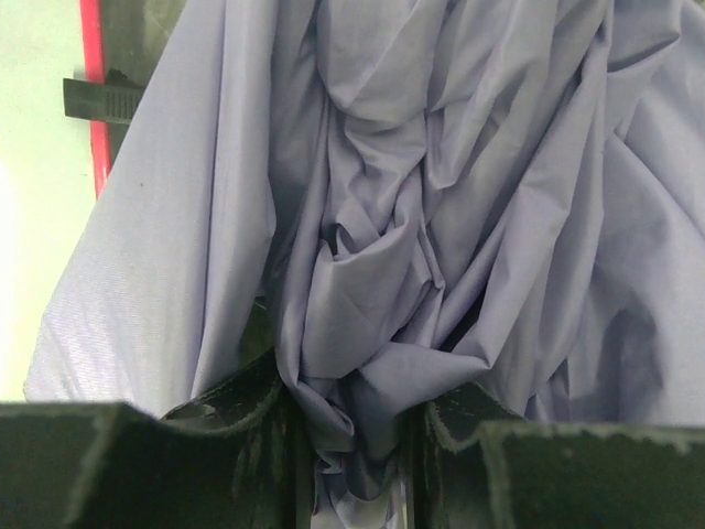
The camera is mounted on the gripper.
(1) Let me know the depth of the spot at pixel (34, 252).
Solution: 19.4 cm
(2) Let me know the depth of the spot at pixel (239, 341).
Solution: 9.2 cm
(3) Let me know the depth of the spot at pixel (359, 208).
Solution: 9.0 cm
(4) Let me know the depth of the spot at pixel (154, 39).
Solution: 20.0 cm
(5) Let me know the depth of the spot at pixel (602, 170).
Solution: 10.9 cm
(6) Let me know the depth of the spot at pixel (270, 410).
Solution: 7.7 cm
